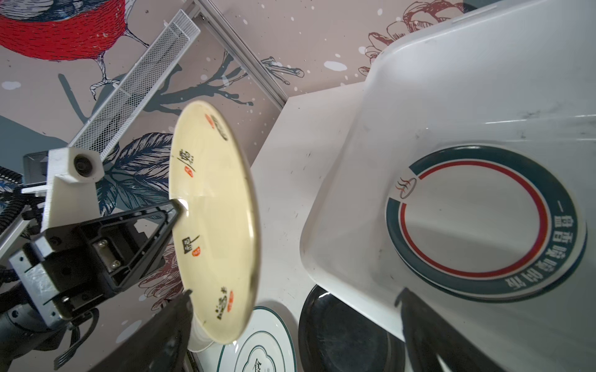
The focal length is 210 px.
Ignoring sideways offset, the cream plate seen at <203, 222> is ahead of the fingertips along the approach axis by 8.2cm.
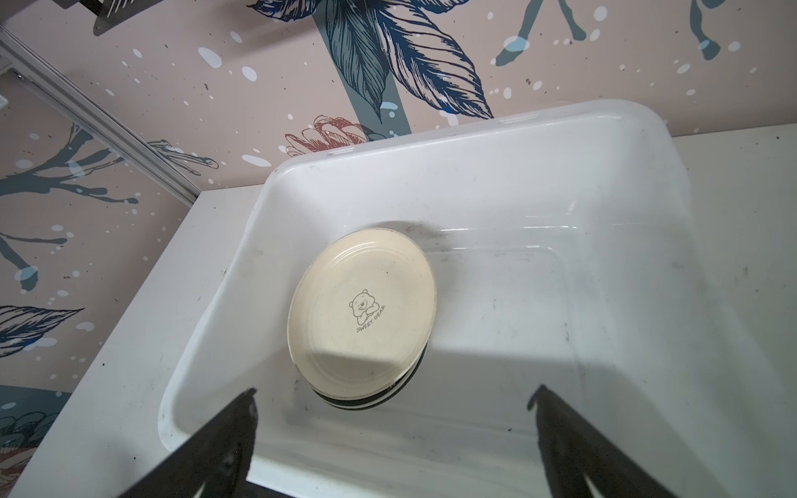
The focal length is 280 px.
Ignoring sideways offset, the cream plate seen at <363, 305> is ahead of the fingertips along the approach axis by 22.2cm.
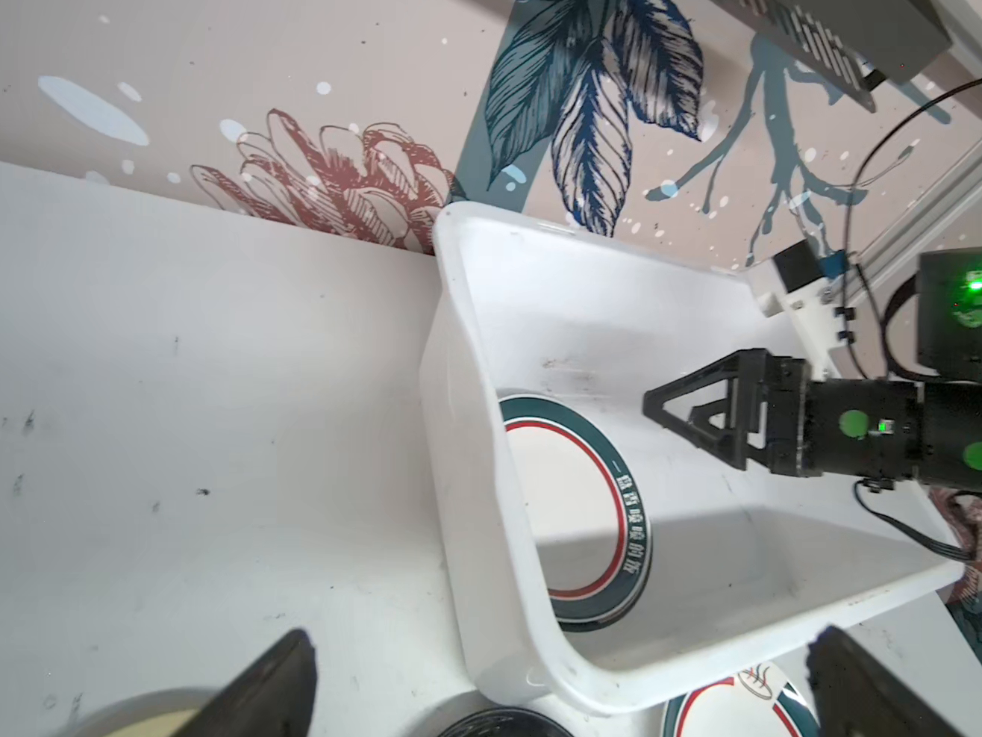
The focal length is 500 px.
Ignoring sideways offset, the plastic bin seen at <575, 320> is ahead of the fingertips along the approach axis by 39.2cm.
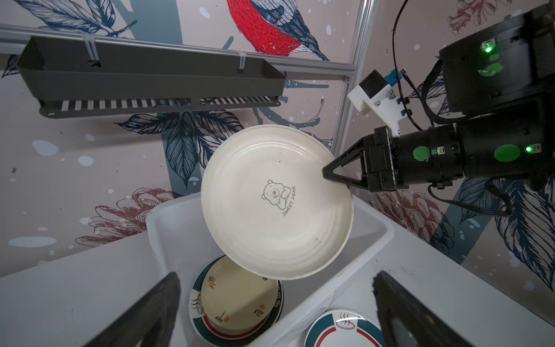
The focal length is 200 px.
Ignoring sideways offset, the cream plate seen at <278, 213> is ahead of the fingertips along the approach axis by 14.6cm.
